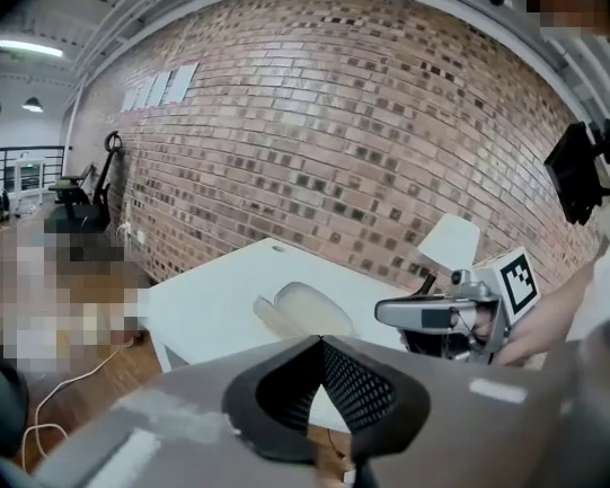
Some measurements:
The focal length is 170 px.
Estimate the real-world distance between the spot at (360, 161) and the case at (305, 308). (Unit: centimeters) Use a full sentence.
The actual distance between the spot at (360, 161) and the case at (305, 308) is close to 58.2 centimeters.

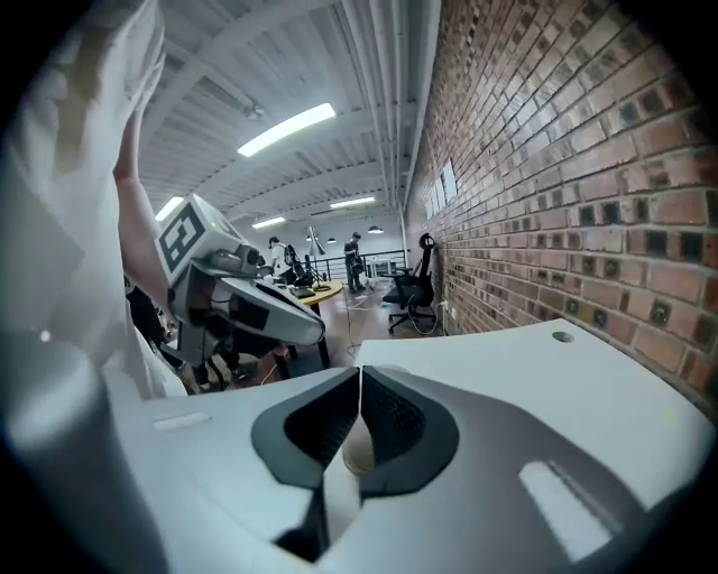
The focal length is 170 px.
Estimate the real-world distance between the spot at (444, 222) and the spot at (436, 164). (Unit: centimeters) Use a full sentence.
The actual distance between the spot at (444, 222) and the spot at (436, 164) is close to 56.4 centimeters.

